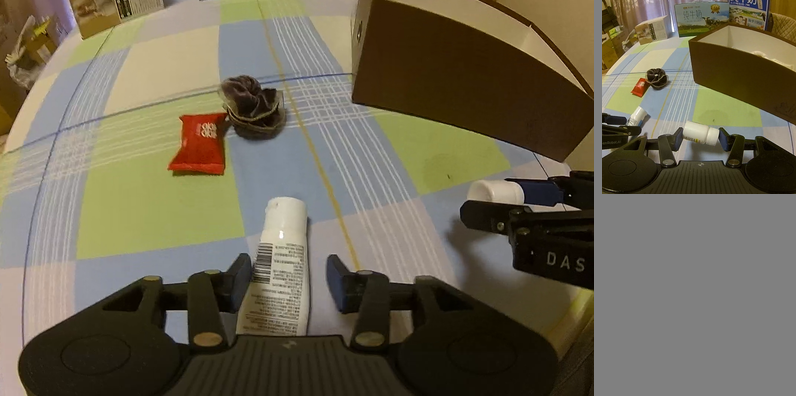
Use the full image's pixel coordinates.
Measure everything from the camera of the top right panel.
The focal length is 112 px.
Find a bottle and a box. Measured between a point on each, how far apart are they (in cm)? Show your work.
Bottle: at (700, 133), depth ≈ 12.6 cm
Box: at (753, 83), depth ≈ 19.6 cm
Gap across the image ≈ 12.4 cm
Depth gap = 19.6 - 12.6 = 7.0 cm
Distance = √(gap across the image² + depth gap²) = √(12.4² + 7.0²) = 14.2 cm
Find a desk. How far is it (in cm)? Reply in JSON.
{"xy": [723, 107], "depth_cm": 24.2}
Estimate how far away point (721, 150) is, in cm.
18.5
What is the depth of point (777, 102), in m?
0.189
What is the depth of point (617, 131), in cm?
12.8
